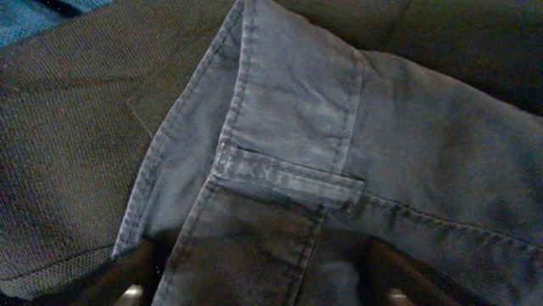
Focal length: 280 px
> what's the forward distance to the blue fabric seen at 27,17 from the fingertips along the gripper's axis
Report lengths in cm.
3.7
> What left-right and up-down translation of the end effector aligns it with the blue fabric seen at 27,17, leaving depth alone, in cm? Count right and down as positive.
(-8.7, -7.4)
> How much reach is still needed along the approach axis to get level with the denim seen at 327,147, in cm?
1.4
> In the wrist camera's image, what's the vertical gap between the denim seen at 327,147 and the gripper's pointing direction, in cm? Count down as positive.
-3.4
> How much lateral travel brings the tool tip in line with the denim seen at 327,147, in cm? Count right as positive.
2.0
